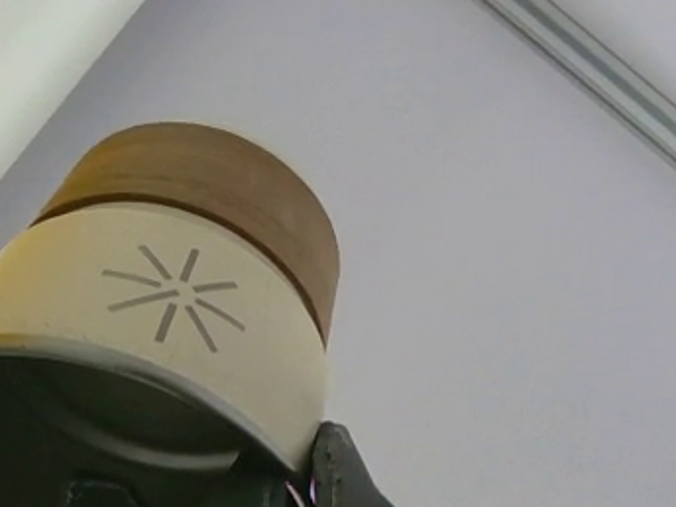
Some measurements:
Q: Say whether the spot at (x=561, y=256) sits closer to the lens than the spot at (x=0, y=480) does. (Y/N)
A: N.
Q: Say whether the spot at (x=338, y=460) sits closer to the lens than the spot at (x=311, y=236) does. (Y/N)
A: Y.
Q: Say whether the spot at (x=169, y=191) sits closer to the lens than the spot at (x=439, y=325) does. (Y/N)
A: Y.
Q: Report the depth value at the spot at (x=305, y=67).
A: 70 cm.
